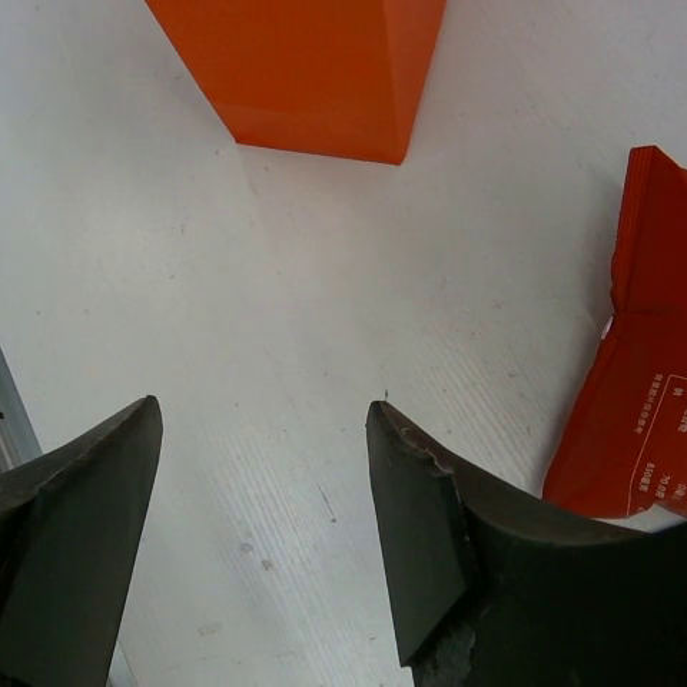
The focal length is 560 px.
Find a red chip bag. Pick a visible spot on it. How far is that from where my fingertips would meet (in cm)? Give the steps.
Where the fingertips would meet: at (262, 414), depth ≈ 14.9 cm
Red chip bag: at (653, 435), depth ≈ 23.5 cm
Ahead = object depth - fingertip depth = 23.5 - 14.9 = 8.6 cm
Right of the fingertips ≈ 16.2 cm
Down from the fingertips ≈ 1.9 cm
Distance = √(ahead² + right² + down²) = √(8.6² + 16.2² + 1.9²) = 18.4 cm
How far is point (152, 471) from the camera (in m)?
0.142
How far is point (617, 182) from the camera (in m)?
0.316
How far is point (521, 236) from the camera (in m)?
0.324
